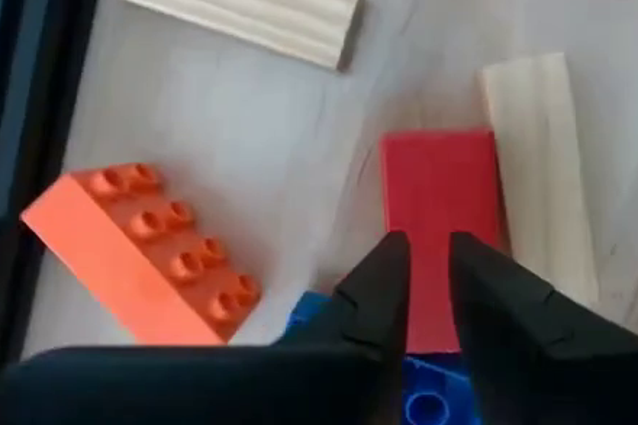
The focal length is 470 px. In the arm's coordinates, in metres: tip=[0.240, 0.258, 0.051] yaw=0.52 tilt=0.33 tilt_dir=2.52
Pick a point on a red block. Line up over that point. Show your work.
Red block: pixel (442, 221)
Going straight down, the gripper lands at: (428, 245)
Gap right in the picture: about 0.003 m
Gap up in the picture: about 0.006 m
Picture right, in the arm's axes = (cos(yaw), sin(yaw)) = (cos(0.52), sin(0.52)) = (0.868, 0.497)
Picture up, in the arm's axes = (-sin(yaw), cos(yaw)) = (-0.497, 0.868)
Move = gap right * picture right + gap up * picture up = 0.003 * (0.868, 0.497) + 0.006 * (-0.497, 0.868) = (0.000, 0.007) m
New position = tip + move = (0.240, 0.258) + (0.000, 0.007) = (0.240, 0.265) m
Length of the move = sqrt(0.000^2 + 0.007^2) = 0.007 m
Lined up before the move (within 0.02 m)? 0.007 < 0.02, so yes
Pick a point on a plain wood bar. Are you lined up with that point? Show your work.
Plain wood bar: pixel (540, 168)
Going straight down, the gripper lands at: (428, 245)
Gap right in the picture: about 0.032 m
Gap up in the picture: about 0.019 m
Picture right, in the arm's axes = (cos(yaw), sin(yaw)) = (cos(0.52), sin(0.52)) = (0.868, 0.497)
Picture up, in the arm's axes = (-sin(yaw), cos(yaw)) = (-0.497, 0.868)
Move = gap right * picture right + gap up * picture up = 0.032 * (0.868, 0.497) + 0.019 * (-0.497, 0.868) = (0.018, 0.032) m
New position = tip + move = (0.240, 0.258) + (0.018, 0.032) = (0.258, 0.290) m
Length of the move = sqrt(0.018^2 + 0.032^2) = 0.037 m
Lined up (within 0.02 m)? 0.037 >= 0.02, so no
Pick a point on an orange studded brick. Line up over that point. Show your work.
Orange studded brick: pixel (144, 251)
Going straight down, the gripper lands at: (428, 245)
Gap right in the picture: about -0.080 m
Gap up in the picture: about -0.004 m
Picture right, in the arm's axes = (cos(yaw), sin(yaw)) = (cos(0.52), sin(0.52)) = (0.868, 0.497)
Picture up, in the arm's axes = (-sin(yaw), cos(yaw)) = (-0.497, 0.868)
Move = gap right * picture right + gap up * picture up = -0.080 * (0.868, 0.497) + (-0.004) * (-0.497, 0.868) = (-0.067, -0.043) m
New position = tip + move = (0.240, 0.258) + (-0.067, -0.043) = (0.173, 0.215) m
Length of the move = sqrt((-0.067)^2 + (-0.043)^2) = 0.080 m
Lined up before the move (within 0.02 m)? 0.080 >= 0.02, so no
